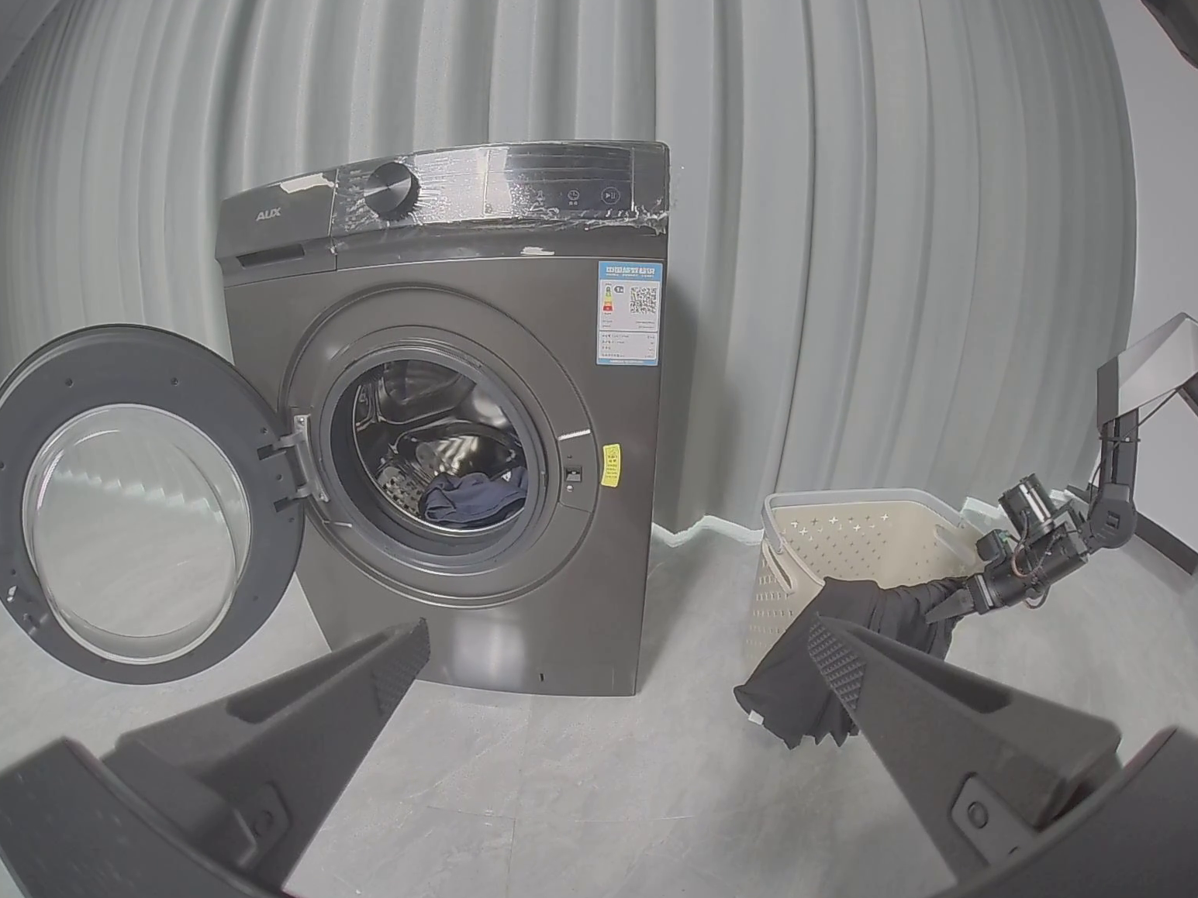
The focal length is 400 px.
**I need the width of the white label at <629, 297>.**
6.9 cm

**real length of the white label at <629, 297>?**
10.9 cm

**Depth to the cloth at <789, 694>, please.**
46.7 cm

**How long would a straight line from the white label at <629, 297> to the cloth at <789, 694> be?**
56.3 cm

